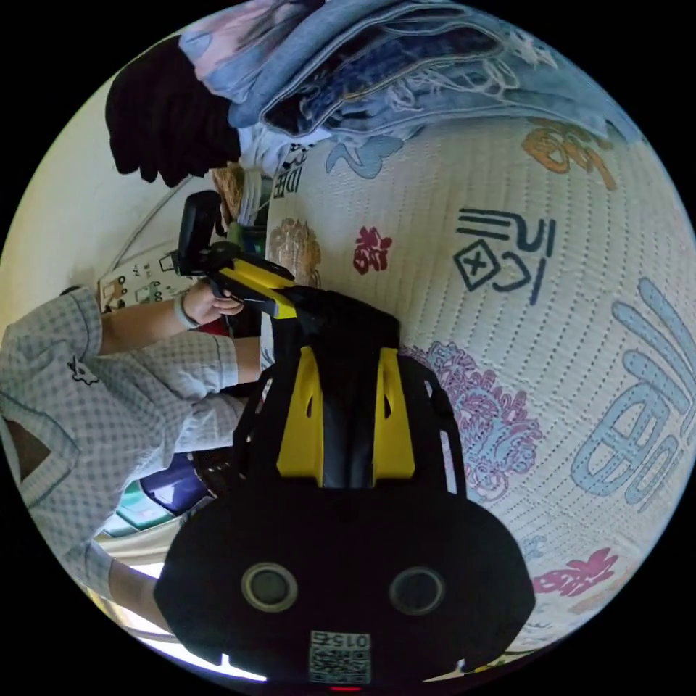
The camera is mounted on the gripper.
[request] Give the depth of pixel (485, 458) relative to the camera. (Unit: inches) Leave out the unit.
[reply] 4.9
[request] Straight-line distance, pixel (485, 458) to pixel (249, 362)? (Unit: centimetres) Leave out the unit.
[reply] 49.0
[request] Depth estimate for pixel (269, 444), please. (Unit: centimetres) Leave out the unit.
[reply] 6.5
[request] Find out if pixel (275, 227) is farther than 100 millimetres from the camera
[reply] yes
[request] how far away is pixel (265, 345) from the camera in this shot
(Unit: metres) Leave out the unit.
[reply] 0.408
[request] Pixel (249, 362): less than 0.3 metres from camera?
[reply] no
